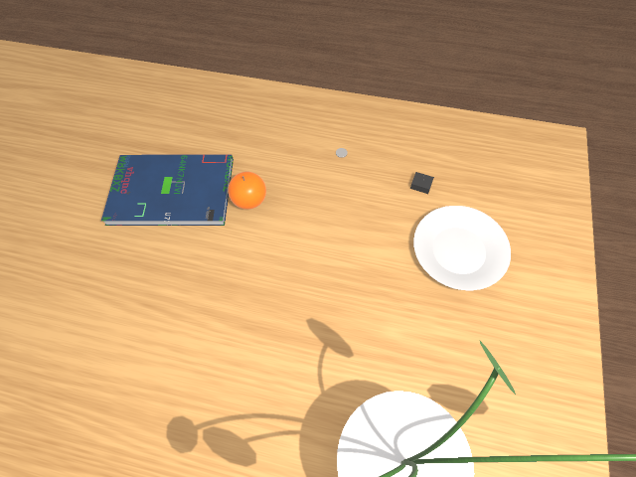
Operator: Is it the block seen at (421, 183) or point (504, 65) that's closer to the camera? Answer in a sentence.
Robot: The block seen at (421, 183) is closer to the camera.
Operator: Is it point (458, 284) or point (61, 30) that's closer to the camera? Answer in a sentence.
Robot: Point (458, 284) is closer to the camera.
Operator: Along the viewing direction, how far away is the book seen at (169, 190)? Answer in a sentence.
Robot: The book seen at (169, 190) sits about 73.0 centimeters away.
Operator: From where this photo was taken, how far away is the plate seen at (462, 247)? Answer in a sentence.
Robot: Its depth is about 67.7 centimeters.
Operator: Estimate how far from the lens point (164, 191) is. Tell me briefly.
Robot: 72.9 centimeters from the camera.
